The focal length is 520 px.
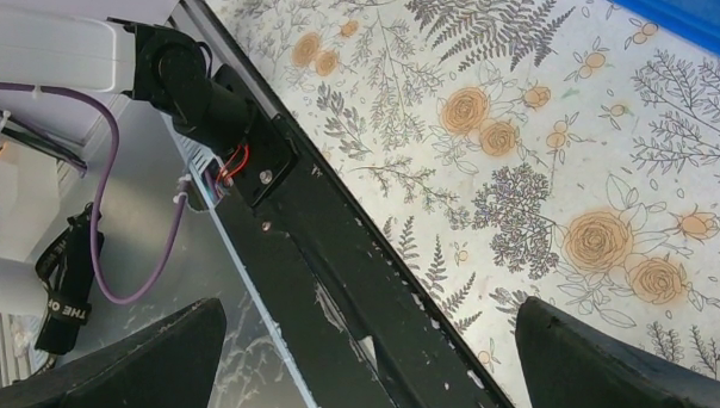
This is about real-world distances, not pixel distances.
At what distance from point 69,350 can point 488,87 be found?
587mm

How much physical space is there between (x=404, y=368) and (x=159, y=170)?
0.429 m

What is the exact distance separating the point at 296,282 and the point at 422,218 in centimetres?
13.0

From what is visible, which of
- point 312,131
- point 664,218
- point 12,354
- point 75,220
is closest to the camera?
point 664,218

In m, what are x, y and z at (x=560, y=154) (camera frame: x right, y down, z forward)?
(0.136, -0.033, 0.349)

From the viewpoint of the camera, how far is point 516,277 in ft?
1.115

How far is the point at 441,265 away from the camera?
1.235 feet

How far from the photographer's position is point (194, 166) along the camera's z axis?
0.604 meters

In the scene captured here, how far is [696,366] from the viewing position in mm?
266

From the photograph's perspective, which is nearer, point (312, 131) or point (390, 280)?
point (390, 280)

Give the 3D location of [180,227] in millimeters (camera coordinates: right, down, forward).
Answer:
(-202, 27, 583)

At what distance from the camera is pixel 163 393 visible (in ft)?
0.342

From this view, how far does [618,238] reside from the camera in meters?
0.311

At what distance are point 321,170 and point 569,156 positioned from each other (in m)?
0.222

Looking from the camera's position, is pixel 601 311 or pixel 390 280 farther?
pixel 390 280

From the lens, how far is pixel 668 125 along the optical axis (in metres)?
0.314

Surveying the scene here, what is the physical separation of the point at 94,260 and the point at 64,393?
58.5 cm

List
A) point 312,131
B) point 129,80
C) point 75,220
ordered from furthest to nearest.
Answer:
point 75,220, point 312,131, point 129,80

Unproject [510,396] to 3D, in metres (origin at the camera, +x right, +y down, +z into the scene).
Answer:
(0.096, 0.122, 0.317)

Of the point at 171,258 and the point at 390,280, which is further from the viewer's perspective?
the point at 171,258

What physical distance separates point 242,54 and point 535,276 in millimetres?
442

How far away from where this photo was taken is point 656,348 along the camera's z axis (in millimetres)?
279

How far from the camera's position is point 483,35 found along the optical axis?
41.9 cm
